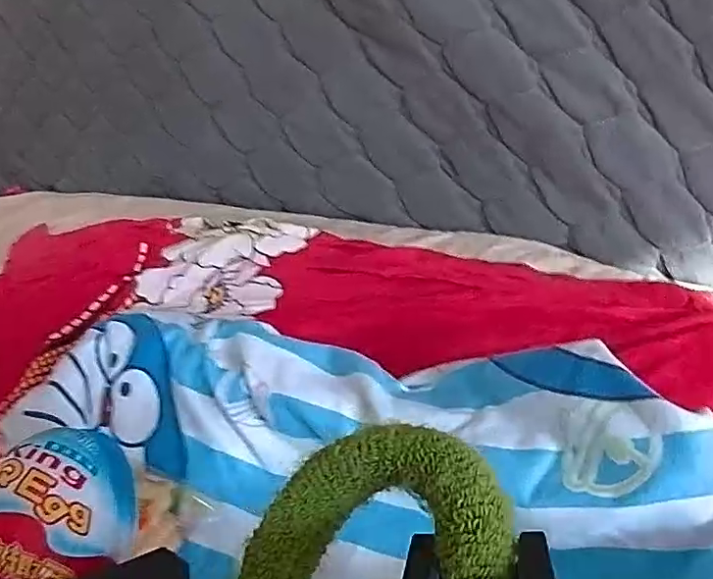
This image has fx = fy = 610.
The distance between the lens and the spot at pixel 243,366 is 25.8 cm.
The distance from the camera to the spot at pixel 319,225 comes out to 45.5 cm.
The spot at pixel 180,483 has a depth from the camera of 25.7 cm.
